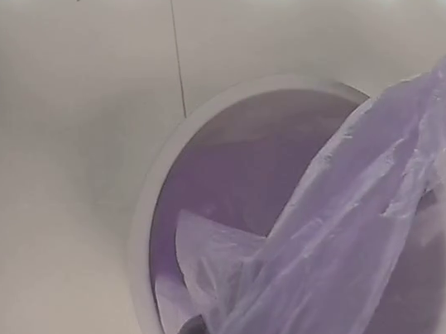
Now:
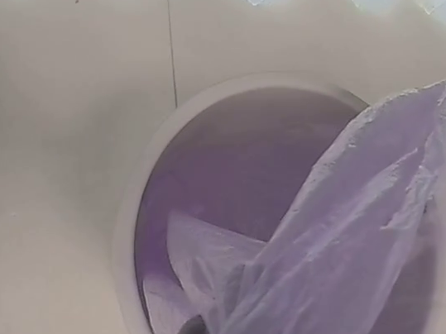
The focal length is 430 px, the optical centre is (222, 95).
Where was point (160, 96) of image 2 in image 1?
[167, 92]
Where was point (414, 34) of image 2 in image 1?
[420, 18]
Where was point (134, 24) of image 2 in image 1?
[138, 20]
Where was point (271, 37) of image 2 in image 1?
[277, 27]
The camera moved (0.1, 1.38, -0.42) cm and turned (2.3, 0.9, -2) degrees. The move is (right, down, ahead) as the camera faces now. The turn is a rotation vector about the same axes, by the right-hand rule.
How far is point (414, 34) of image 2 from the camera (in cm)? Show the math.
In image 1: (420, 18)
Lens distortion: too large to triangulate
Depth ~ 72.8 cm
